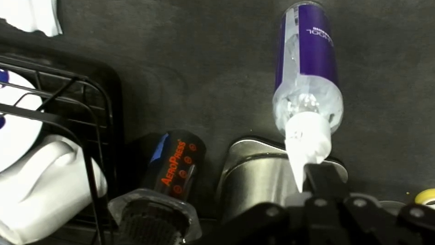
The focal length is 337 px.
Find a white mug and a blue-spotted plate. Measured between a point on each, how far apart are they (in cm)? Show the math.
White mug: at (42, 188), depth ≈ 33.8 cm
Blue-spotted plate: at (3, 151), depth ≈ 33.3 cm
Offset across the image ≈ 5.1 cm
Depth offset = 33.8 − 33.3 = 0.5 cm
Straight-line distance = √(offset across the image² + depth offset²) = √(5.1² + 0.5²) = 5.1 cm
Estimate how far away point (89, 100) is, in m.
0.36
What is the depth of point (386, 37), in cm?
32.7
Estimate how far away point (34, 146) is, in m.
0.35
